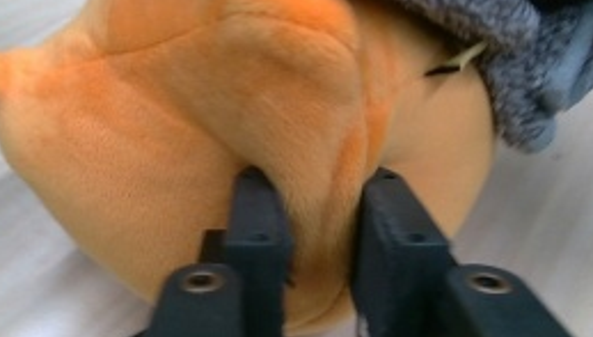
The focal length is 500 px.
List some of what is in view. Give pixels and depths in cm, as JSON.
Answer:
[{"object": "plush toy", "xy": [165, 102], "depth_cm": 9.9}]

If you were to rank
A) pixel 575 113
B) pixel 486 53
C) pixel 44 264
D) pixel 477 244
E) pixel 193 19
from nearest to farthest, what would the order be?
pixel 193 19, pixel 486 53, pixel 44 264, pixel 477 244, pixel 575 113

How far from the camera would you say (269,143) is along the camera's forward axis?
0.09 meters

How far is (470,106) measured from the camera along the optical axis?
109 mm

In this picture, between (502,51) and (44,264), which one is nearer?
(502,51)

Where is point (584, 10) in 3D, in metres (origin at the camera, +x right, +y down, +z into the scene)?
(0.071, -0.039, 0.126)

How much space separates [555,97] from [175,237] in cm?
9.8

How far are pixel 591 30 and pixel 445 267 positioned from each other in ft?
0.28

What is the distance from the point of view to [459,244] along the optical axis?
20.7 cm

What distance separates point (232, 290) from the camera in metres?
0.07

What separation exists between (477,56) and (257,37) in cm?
5.2

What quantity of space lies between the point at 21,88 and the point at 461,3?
0.324 ft

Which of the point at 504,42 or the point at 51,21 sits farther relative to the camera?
the point at 51,21

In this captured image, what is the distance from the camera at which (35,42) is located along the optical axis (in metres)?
0.24

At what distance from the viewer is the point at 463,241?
20.8cm

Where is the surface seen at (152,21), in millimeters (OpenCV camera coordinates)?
(-28, -28, 95)

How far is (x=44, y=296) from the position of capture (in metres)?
0.16

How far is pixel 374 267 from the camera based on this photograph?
8.4 cm
